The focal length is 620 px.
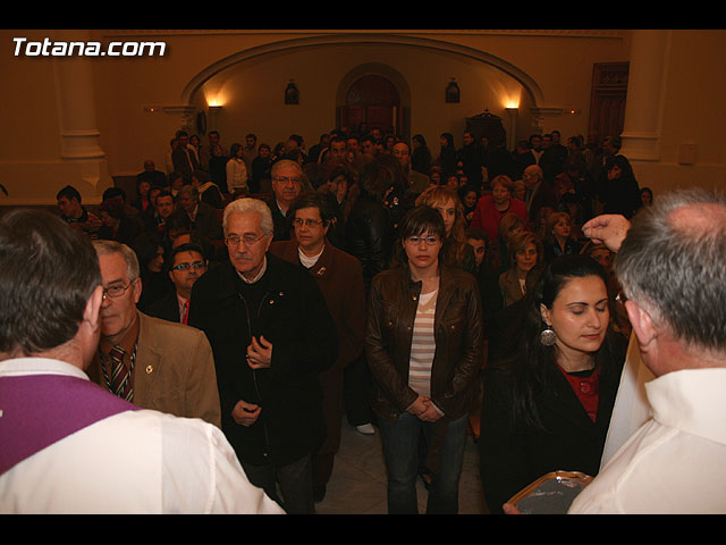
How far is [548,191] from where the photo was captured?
6836 millimetres

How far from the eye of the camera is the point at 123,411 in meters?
1.05

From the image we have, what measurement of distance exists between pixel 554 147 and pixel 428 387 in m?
9.04

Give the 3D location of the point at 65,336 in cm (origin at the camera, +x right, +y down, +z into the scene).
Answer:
(-53, 11, 111)

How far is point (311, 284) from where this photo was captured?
2711mm

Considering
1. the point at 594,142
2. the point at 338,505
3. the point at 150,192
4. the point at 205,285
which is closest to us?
the point at 205,285

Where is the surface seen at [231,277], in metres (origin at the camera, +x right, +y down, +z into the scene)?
(-0.55, 0.02, 2.62)

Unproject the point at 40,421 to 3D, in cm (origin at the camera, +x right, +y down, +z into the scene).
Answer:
(-52, 24, 100)

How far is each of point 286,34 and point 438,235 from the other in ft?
36.9

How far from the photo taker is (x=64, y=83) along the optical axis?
30.6 ft

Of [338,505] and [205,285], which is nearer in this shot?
[205,285]

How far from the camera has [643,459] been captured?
42.8 inches

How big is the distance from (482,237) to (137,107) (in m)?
10.6

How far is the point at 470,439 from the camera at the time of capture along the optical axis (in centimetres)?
411

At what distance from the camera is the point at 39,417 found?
1007 millimetres

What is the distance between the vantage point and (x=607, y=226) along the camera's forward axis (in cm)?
193

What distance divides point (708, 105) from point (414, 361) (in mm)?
9042

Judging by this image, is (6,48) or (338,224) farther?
(6,48)

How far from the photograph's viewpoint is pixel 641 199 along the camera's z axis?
292 inches

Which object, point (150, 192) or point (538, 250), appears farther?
point (150, 192)

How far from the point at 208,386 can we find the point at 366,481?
1722 mm

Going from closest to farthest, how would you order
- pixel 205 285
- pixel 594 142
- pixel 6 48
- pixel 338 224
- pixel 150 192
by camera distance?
pixel 205 285 < pixel 338 224 < pixel 150 192 < pixel 6 48 < pixel 594 142

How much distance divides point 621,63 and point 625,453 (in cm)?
1399
